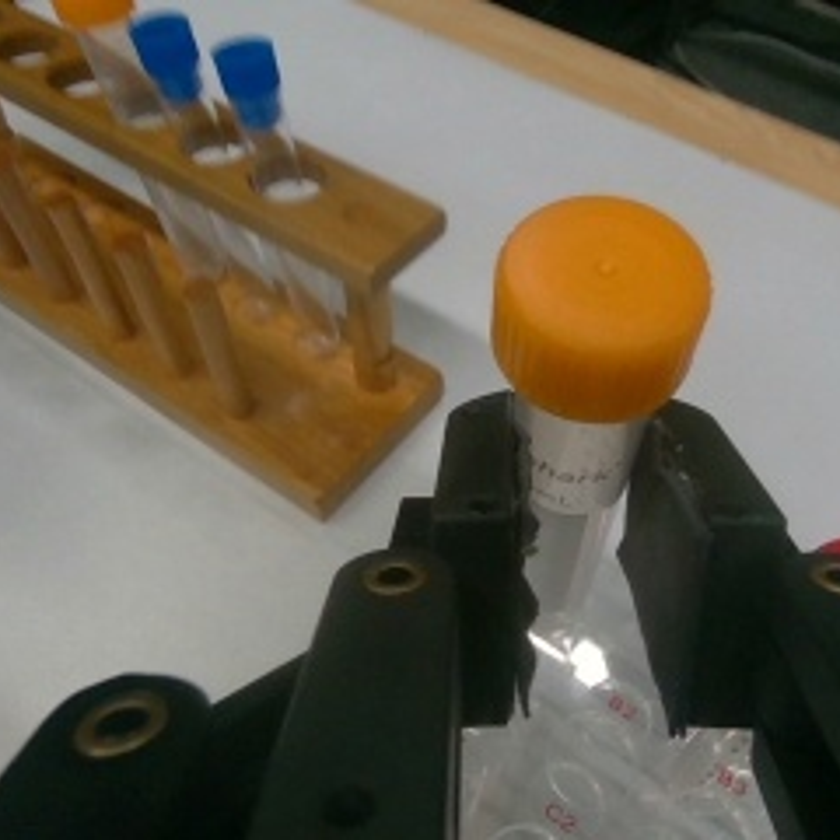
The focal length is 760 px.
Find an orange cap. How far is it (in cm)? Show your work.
Pixel: (600, 271)
Edges: (592, 422), (609, 198)
Size in the image = sqrt((609 - 592)**2 + (422 - 198)**2) = 225 px
Physical size ~ 1.8 cm
Depth = focal length * physical size / size in the image = 760 * 1.8 / 225 = 6.1 cm
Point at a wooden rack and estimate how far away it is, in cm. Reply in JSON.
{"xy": [22, 222], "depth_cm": 25.2}
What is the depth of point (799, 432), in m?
0.290
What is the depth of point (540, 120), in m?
0.410
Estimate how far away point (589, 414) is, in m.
0.063
